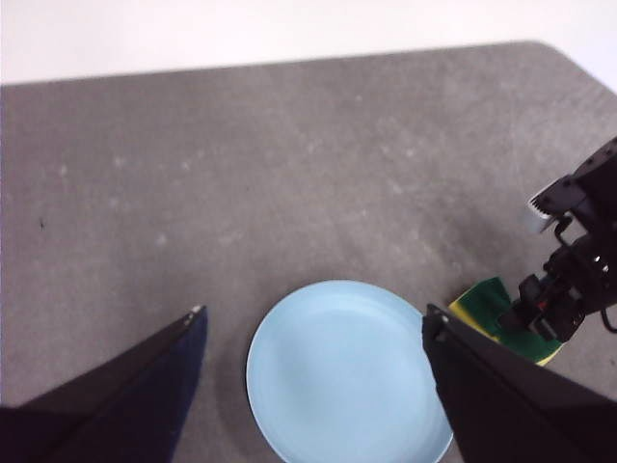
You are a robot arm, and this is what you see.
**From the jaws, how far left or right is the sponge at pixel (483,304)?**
right: 183 millimetres

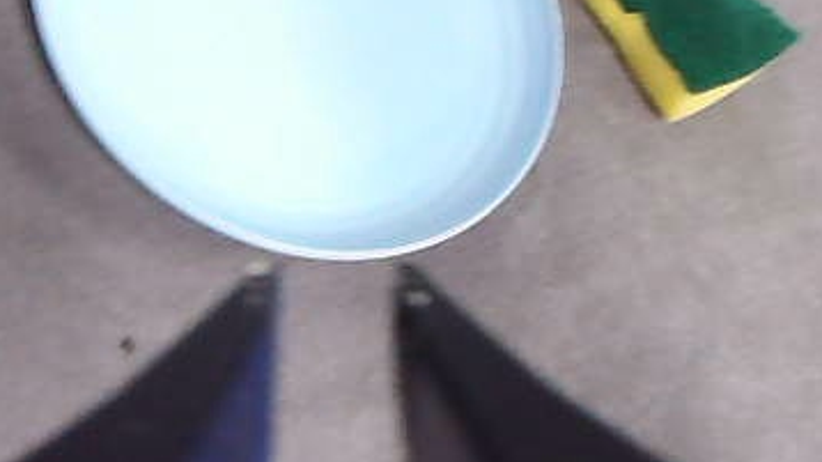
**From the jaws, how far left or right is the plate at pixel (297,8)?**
left: 16 millimetres

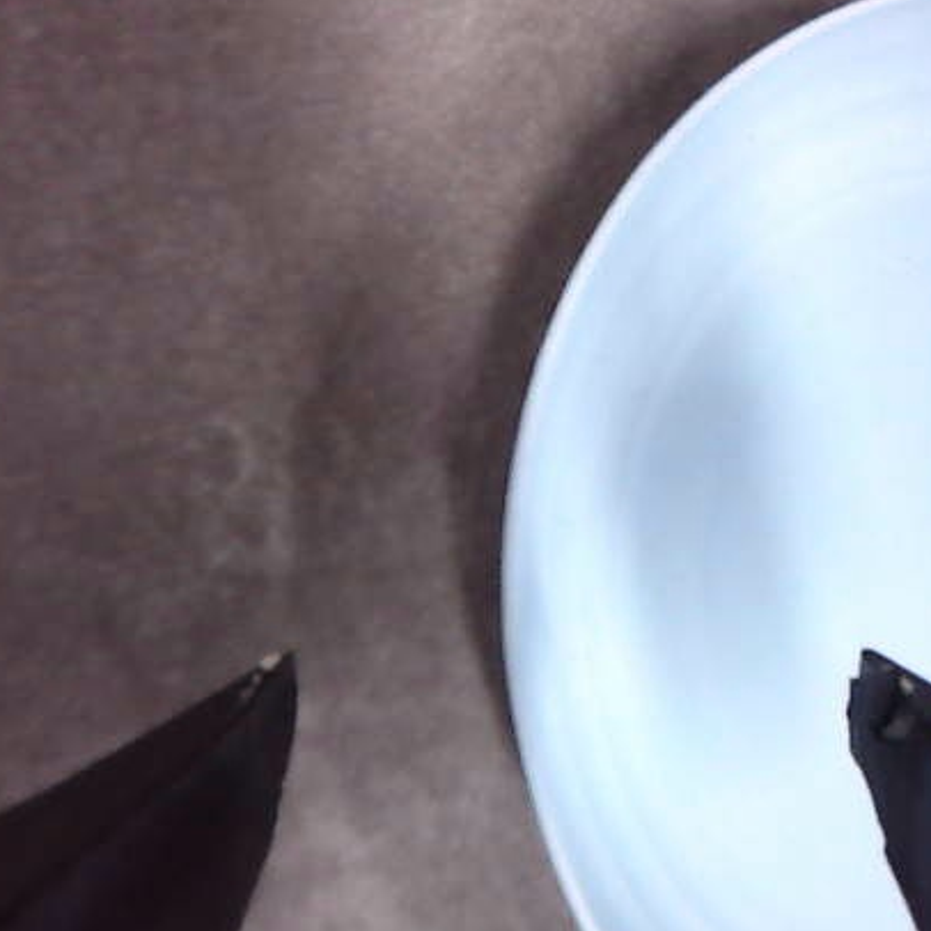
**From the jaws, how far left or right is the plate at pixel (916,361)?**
right: 60 millimetres

